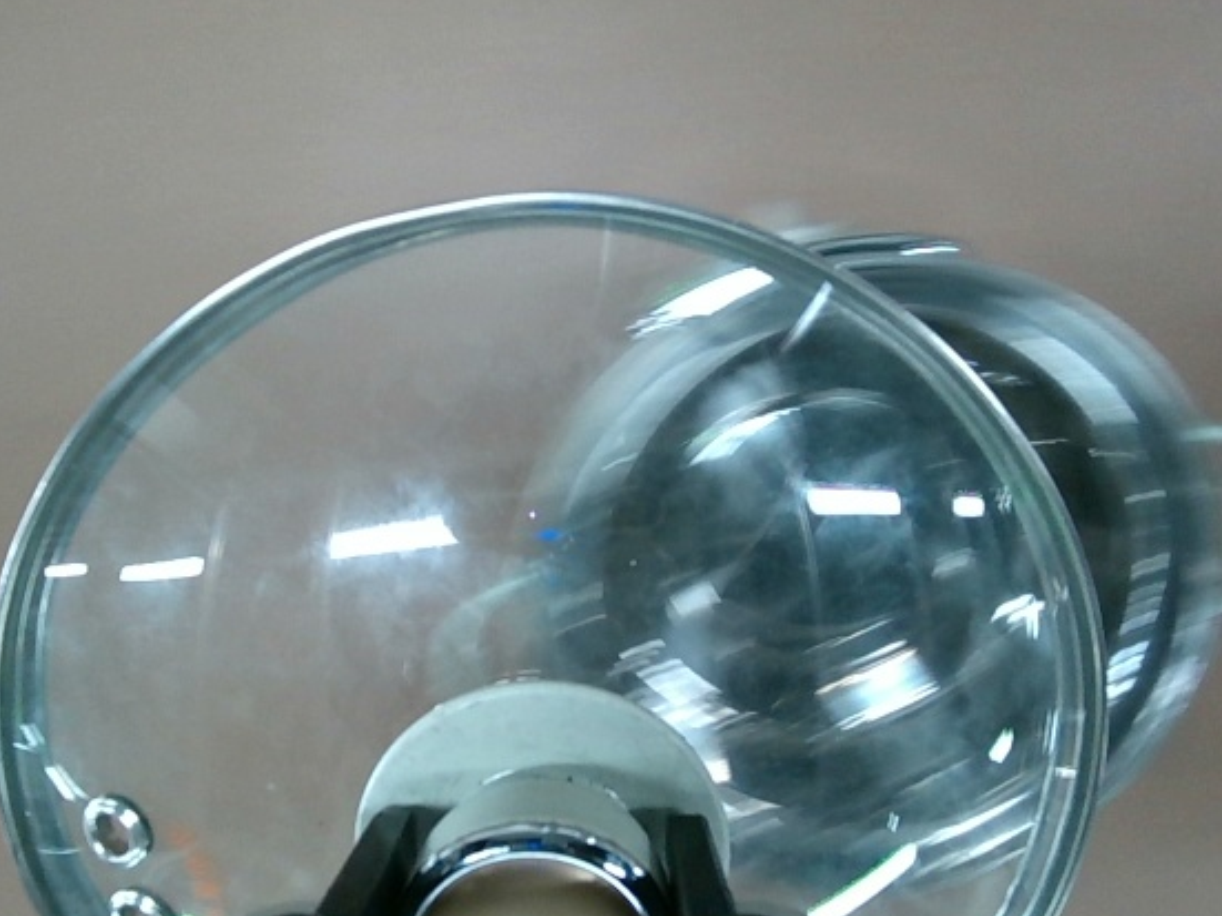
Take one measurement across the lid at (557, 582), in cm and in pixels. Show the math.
Actual span ≈ 24.0 cm
Opposite edges: (5, 572), (1089, 593)
Apparent span = √((1089 − 5)² + (593 − 572)²) = 1084 px
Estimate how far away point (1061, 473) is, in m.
0.314
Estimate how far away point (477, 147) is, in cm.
38.3
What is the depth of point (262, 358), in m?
0.201
